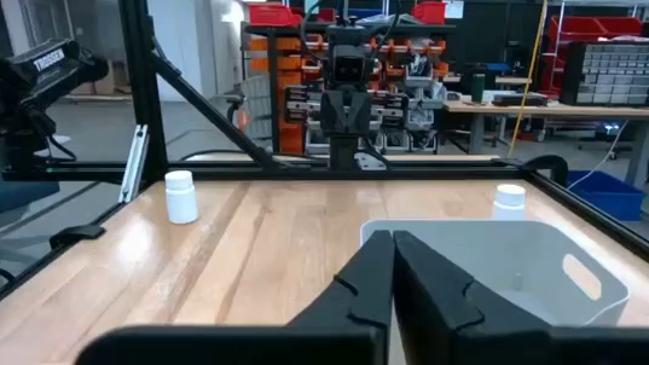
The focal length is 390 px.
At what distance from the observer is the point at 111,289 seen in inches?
15.89

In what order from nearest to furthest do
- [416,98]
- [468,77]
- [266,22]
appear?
1. [416,98]
2. [266,22]
3. [468,77]

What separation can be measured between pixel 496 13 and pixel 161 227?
147.93 inches

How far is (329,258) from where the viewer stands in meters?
0.458

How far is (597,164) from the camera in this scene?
287.3 cm

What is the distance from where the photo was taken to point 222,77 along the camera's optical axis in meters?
4.622

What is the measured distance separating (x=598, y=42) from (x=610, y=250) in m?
2.060

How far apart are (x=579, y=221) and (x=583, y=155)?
3.395 meters

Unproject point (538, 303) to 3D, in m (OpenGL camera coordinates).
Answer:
(0.208, -0.118, -0.368)

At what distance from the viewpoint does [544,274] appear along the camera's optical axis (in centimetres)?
36.4

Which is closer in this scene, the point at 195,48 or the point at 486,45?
the point at 486,45

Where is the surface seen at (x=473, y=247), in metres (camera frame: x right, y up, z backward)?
(0.148, -0.064, -0.380)

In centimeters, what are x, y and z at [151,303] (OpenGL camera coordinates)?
(-16.3, -11.5, -38.2)

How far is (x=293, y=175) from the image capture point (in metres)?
0.720

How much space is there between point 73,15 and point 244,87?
297.4cm

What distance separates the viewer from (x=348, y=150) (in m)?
0.708

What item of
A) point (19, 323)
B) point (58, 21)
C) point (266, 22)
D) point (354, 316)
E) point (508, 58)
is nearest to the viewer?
point (354, 316)

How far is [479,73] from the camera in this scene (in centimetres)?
215.3

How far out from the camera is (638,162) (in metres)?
2.321

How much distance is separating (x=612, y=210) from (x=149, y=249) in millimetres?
2597

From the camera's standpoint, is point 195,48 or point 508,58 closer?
point 508,58

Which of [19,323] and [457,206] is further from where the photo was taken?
[457,206]

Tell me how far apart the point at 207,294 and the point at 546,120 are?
4.120 m
